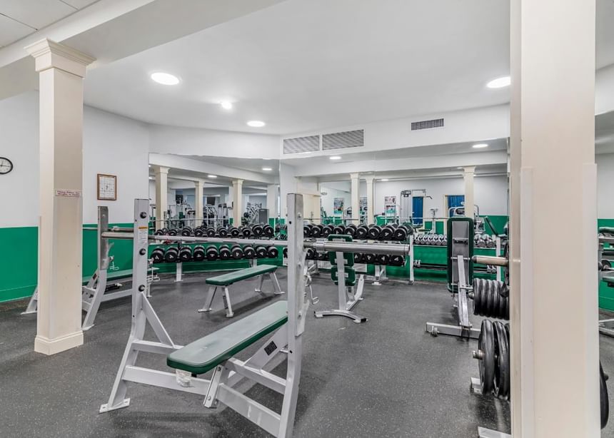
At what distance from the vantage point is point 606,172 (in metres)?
3.99

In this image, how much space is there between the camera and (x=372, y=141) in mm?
4363

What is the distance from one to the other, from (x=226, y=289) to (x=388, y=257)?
227 centimetres

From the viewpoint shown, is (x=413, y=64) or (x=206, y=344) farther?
(x=413, y=64)

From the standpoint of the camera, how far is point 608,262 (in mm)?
2514

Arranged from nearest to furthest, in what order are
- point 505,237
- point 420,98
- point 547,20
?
point 547,20, point 505,237, point 420,98

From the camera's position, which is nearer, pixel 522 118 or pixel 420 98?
pixel 522 118

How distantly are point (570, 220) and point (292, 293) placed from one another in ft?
3.14

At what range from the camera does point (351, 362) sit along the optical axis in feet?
6.43

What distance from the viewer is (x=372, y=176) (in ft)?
16.3

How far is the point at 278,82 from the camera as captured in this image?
303cm

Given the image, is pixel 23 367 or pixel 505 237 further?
pixel 505 237

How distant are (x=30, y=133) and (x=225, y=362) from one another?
3.88 m

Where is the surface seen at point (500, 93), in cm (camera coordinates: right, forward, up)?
(230, 327, 150)

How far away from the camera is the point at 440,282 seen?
14.1ft

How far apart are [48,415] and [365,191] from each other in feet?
15.3

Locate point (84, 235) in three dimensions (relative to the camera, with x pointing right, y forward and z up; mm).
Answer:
(-3036, 3760, -229)

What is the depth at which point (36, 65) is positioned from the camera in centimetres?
212

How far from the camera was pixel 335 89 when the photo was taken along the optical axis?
10.5 ft

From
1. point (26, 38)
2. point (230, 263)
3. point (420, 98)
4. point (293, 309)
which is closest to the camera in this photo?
point (293, 309)

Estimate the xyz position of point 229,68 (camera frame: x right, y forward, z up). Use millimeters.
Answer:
(-772, 2744, 1498)

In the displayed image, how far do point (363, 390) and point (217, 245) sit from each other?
11.7 ft

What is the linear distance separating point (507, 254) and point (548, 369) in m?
0.74
